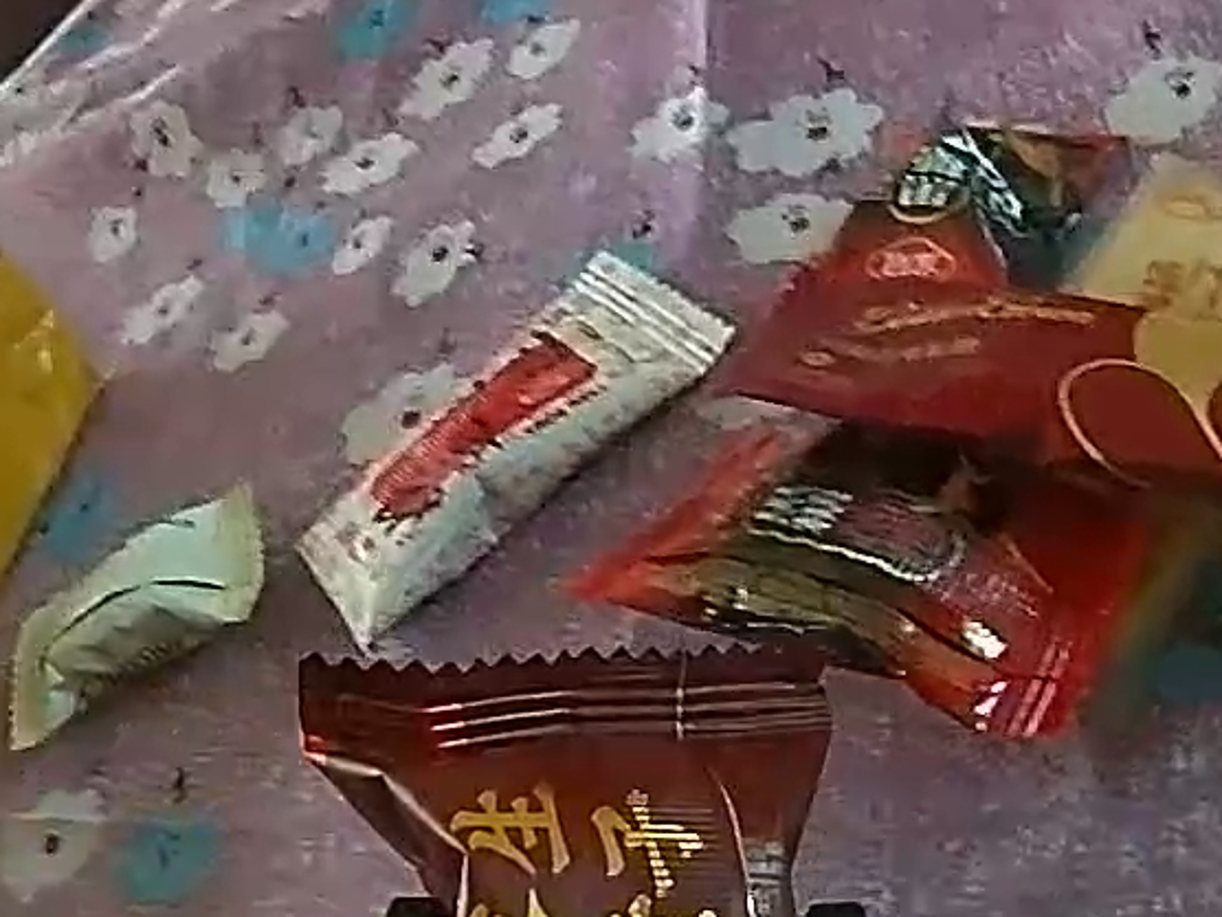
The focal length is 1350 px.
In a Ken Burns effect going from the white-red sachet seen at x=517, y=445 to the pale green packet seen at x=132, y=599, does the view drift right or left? left
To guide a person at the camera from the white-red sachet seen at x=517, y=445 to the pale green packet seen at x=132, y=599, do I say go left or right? left
